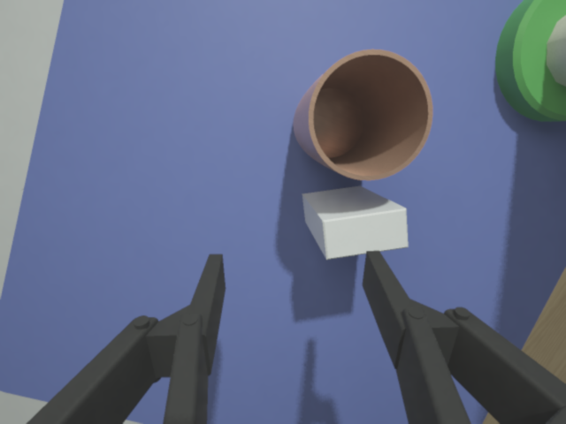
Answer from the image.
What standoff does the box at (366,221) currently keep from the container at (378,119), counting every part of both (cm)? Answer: 1.8
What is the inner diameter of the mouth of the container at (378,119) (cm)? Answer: 5.1
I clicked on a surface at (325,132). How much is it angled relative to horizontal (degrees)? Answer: 0
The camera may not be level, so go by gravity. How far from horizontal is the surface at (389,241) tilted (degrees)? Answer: 0
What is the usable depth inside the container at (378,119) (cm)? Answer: 8.9
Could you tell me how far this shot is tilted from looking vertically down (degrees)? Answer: 13
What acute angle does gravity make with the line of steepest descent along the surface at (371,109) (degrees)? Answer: 3
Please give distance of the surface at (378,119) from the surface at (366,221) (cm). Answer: 7.5
